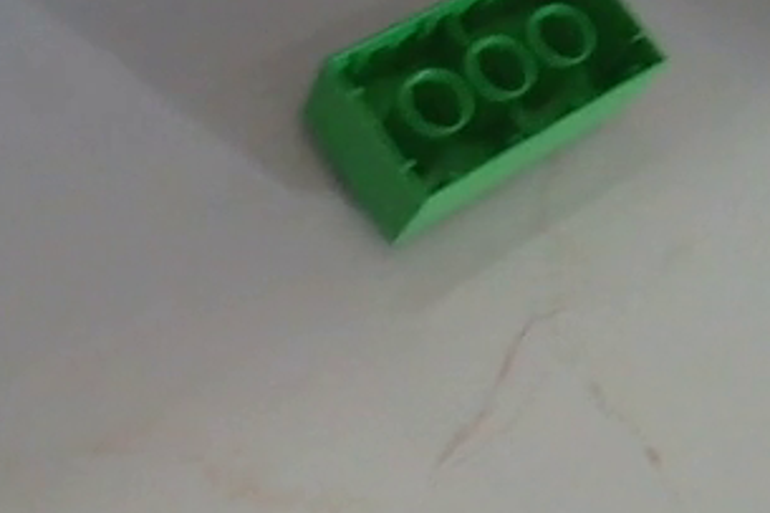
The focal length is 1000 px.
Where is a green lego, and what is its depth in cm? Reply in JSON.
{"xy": [468, 92], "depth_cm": 18.1}
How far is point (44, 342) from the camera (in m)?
0.172
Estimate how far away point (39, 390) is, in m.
0.170
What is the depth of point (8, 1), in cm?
18.7
